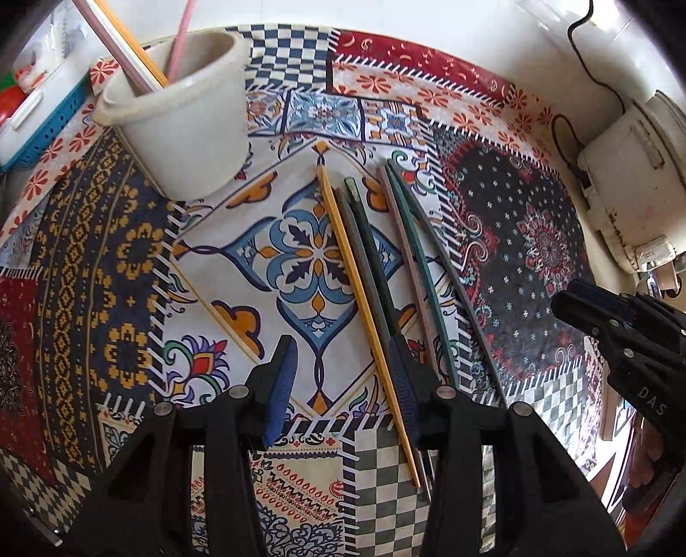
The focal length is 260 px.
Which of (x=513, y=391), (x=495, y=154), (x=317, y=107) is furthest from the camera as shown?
(x=495, y=154)

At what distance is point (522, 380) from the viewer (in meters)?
0.172

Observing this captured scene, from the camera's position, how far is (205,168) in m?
0.139

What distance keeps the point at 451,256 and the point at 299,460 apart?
0.579ft

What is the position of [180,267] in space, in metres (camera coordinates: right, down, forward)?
(-0.104, -0.006, 0.146)

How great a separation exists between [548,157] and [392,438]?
0.428 metres

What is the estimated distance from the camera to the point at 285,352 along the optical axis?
10.1 centimetres

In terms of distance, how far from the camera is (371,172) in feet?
0.642

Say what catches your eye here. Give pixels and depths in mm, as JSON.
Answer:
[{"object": "loose chopsticks", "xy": [377, 274], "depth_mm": 168}, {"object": "cream cup", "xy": [180, 115], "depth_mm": 91}]

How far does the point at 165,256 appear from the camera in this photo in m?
0.144

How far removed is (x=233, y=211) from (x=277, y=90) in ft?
0.473

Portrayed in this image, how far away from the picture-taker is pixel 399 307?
169 millimetres

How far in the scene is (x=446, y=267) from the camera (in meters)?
0.182

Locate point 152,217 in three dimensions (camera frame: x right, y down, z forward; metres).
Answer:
(-0.137, -0.042, 0.150)

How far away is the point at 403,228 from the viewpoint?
0.588 ft

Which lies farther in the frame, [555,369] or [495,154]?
[495,154]

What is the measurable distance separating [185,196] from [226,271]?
6.2cm

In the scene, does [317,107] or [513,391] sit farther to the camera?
[317,107]
